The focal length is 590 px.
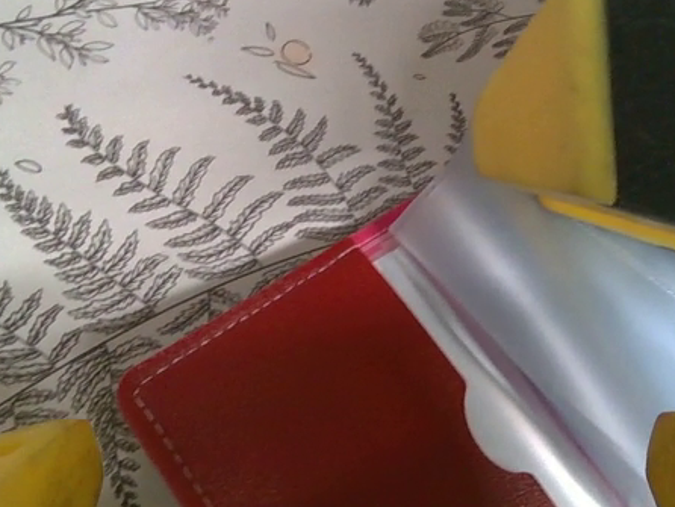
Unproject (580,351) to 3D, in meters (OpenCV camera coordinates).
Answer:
(0.058, 0.023, 0.139)

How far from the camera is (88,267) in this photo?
12.7cm

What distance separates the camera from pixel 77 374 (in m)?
0.122

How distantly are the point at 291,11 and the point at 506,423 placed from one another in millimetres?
115

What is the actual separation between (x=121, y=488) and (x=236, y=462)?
0.89 inches

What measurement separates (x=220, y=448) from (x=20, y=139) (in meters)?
0.079

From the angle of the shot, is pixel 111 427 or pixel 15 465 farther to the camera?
pixel 111 427

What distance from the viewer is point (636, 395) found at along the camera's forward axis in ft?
0.460

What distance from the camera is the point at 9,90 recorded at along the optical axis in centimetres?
13.2

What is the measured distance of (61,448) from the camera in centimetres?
8.7

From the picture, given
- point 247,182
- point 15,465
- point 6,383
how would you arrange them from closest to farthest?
point 15,465, point 6,383, point 247,182

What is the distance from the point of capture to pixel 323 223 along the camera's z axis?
141mm

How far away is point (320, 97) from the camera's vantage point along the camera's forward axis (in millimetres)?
148

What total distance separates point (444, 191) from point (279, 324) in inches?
1.97

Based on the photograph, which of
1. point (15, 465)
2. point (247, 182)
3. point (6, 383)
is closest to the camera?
point (15, 465)

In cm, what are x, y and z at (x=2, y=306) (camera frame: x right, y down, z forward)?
(-6.7, 1.1, 12.1)

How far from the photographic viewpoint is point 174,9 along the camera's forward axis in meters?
0.145

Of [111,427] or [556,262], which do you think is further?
[556,262]

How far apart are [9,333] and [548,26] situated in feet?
0.374

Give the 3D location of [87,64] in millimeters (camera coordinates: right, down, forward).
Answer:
(-58, -44, 137)

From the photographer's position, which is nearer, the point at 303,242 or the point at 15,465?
the point at 15,465

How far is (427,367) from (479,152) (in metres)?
0.052

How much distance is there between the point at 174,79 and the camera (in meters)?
0.141
